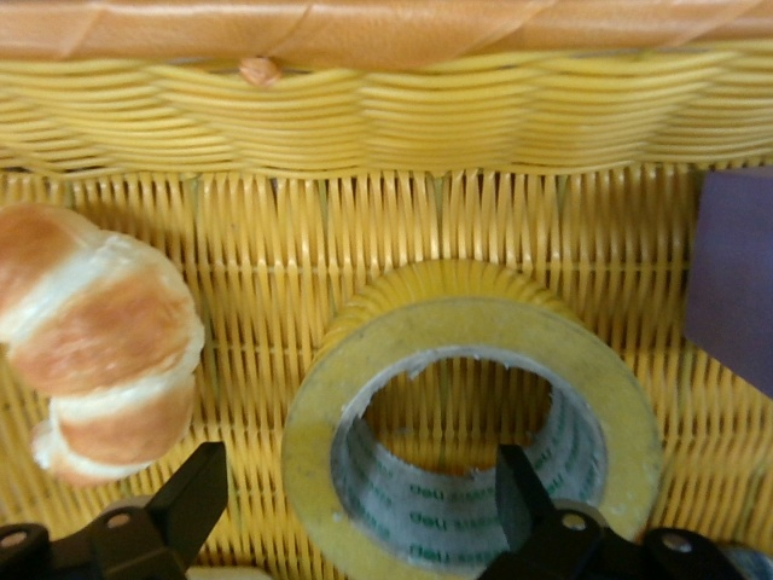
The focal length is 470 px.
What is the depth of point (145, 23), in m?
0.099
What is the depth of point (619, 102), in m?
0.119
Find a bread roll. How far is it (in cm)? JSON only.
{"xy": [97, 328], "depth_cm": 13.3}
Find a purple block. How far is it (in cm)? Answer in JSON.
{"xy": [738, 278], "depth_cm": 14.2}
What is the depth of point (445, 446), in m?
0.194
